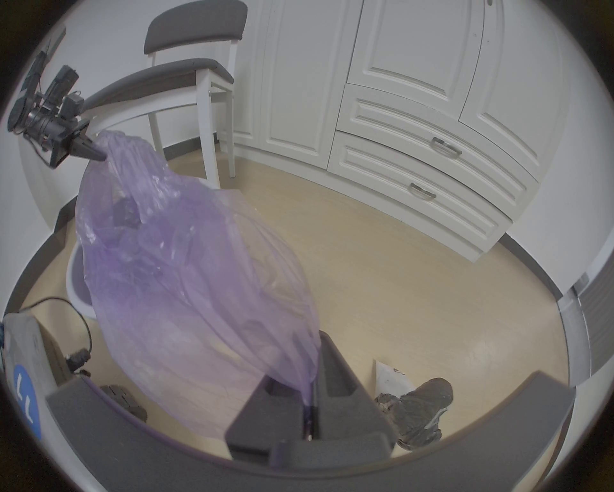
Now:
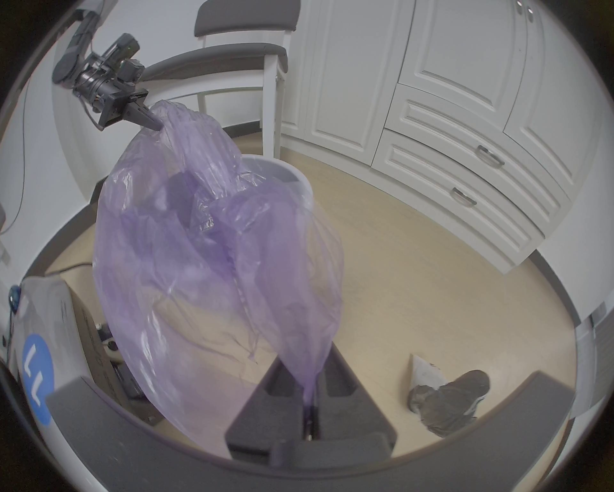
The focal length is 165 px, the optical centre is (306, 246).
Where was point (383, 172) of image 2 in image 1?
[339, 174]
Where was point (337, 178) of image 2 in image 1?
[293, 185]
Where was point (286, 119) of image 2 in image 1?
[240, 129]
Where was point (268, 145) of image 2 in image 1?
[208, 160]
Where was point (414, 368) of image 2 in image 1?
[377, 375]
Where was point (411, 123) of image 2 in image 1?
[362, 122]
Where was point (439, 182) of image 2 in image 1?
[396, 179]
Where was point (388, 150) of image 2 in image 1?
[342, 152]
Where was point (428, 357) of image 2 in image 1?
[394, 361]
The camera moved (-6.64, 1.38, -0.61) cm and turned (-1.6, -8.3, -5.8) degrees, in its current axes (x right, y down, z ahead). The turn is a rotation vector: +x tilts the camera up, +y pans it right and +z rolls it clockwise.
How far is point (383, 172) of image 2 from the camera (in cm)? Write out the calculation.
In image 1: (339, 174)
Lens distortion: too large to triangulate
Depth by eye ≈ 64.3 cm
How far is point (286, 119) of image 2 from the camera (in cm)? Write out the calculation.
In image 1: (240, 129)
Lens distortion: too large to triangulate
Depth by eye ≈ 78.8 cm
